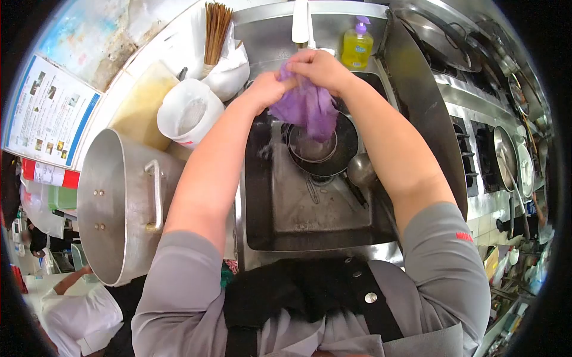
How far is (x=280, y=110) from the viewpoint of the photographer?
408 millimetres

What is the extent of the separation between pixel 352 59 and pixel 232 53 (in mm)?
357

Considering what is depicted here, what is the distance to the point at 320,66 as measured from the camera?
0.271 meters

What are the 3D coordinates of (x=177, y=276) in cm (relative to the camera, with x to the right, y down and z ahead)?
(-11.7, 10.8, 16.7)

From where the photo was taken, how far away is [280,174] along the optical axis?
2.510ft

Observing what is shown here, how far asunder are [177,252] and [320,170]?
61.5 cm

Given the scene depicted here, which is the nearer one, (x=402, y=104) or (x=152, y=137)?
(x=402, y=104)

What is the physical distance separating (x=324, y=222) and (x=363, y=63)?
0.609m

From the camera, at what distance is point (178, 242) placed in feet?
0.621

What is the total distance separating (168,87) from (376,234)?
882 millimetres

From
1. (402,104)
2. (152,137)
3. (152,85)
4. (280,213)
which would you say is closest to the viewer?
(152,85)

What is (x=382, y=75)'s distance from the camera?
0.441m

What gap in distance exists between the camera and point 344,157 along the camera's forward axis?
675mm

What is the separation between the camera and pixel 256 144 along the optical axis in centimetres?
75.4

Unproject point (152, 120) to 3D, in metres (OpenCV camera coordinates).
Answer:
(-0.359, -0.176, 0.407)

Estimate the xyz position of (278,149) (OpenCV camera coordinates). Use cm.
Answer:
(-0.2, -14.3, 76.7)

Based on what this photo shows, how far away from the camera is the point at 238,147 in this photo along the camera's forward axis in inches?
11.69

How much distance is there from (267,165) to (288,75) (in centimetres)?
44.5

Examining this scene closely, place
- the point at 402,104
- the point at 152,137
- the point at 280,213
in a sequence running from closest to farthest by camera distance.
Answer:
the point at 402,104
the point at 152,137
the point at 280,213

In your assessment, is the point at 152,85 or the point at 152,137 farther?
the point at 152,137

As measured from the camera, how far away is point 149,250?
8.72 inches

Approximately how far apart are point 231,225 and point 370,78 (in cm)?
61.2
